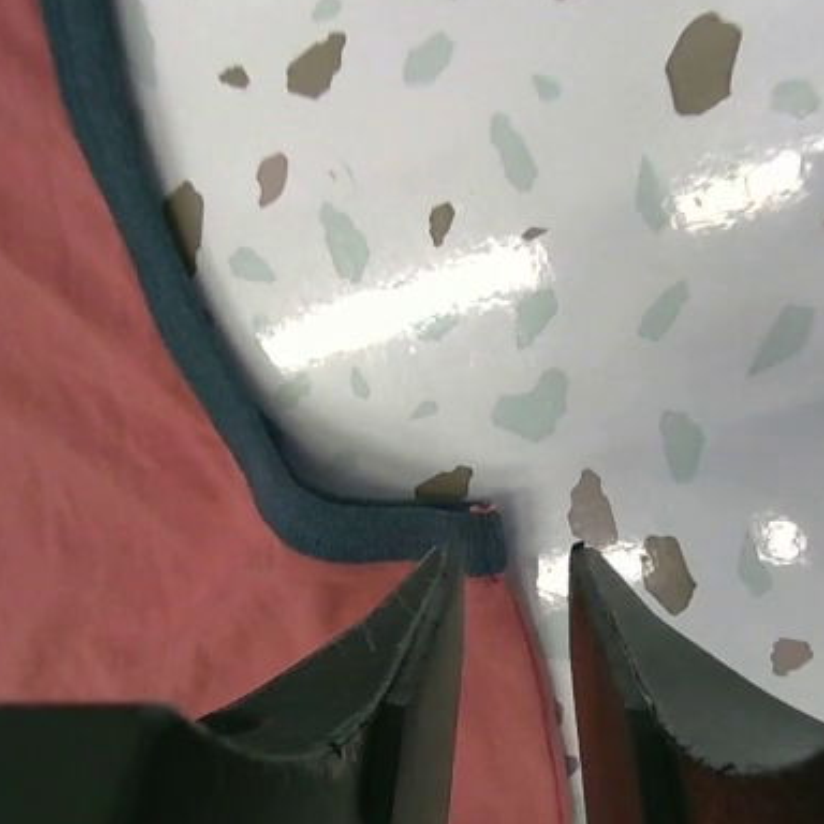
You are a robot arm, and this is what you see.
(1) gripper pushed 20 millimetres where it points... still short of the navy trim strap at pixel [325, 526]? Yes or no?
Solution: yes
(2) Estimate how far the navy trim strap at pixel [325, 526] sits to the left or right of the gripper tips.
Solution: For the fingers to line up with the navy trim strap at pixel [325, 526], the hand should shift 4.9 centimetres left.
